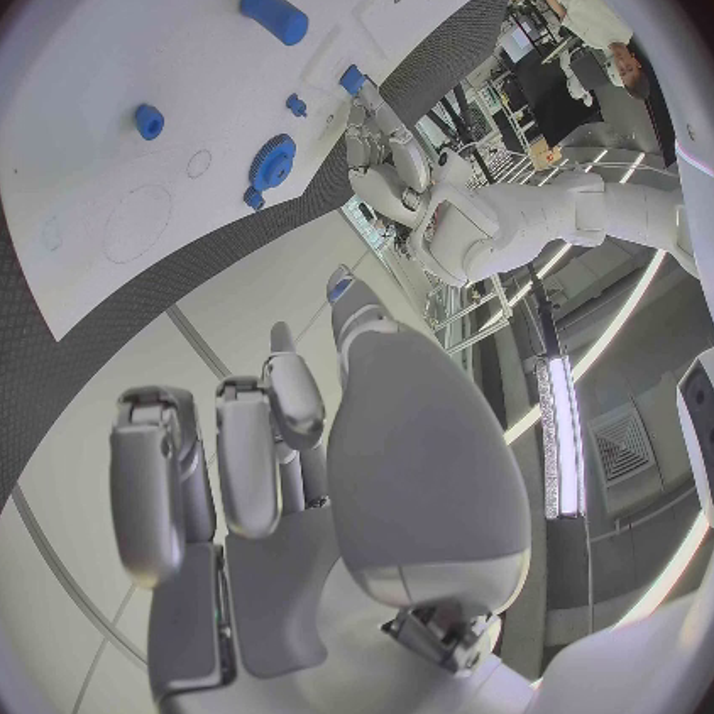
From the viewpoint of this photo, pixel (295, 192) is 35.9 cm away.
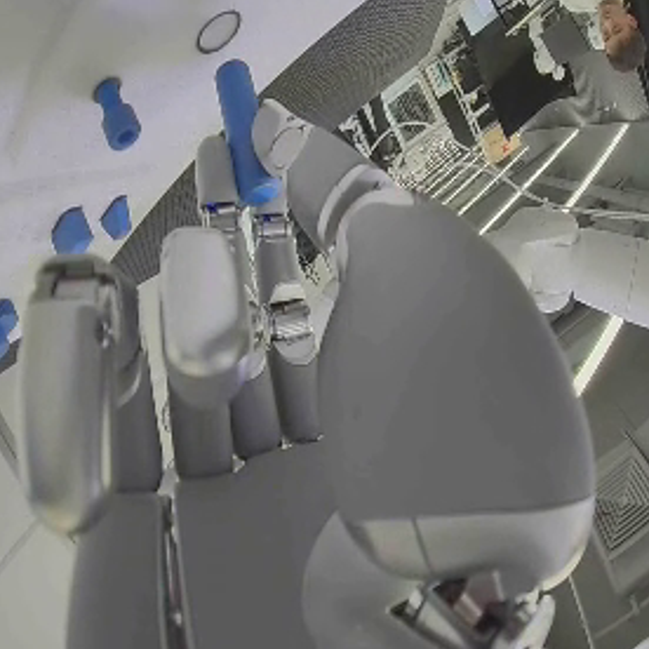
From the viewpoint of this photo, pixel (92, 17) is 6.0 cm away.
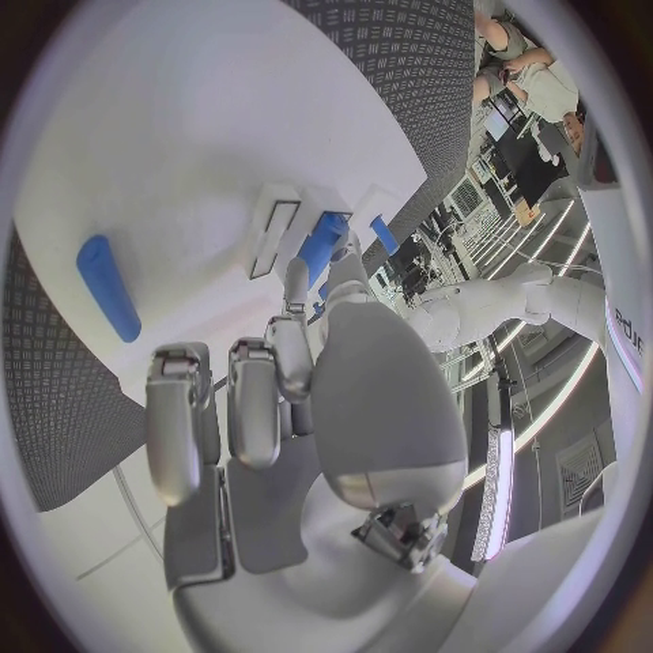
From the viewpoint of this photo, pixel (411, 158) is 15.7 cm away.
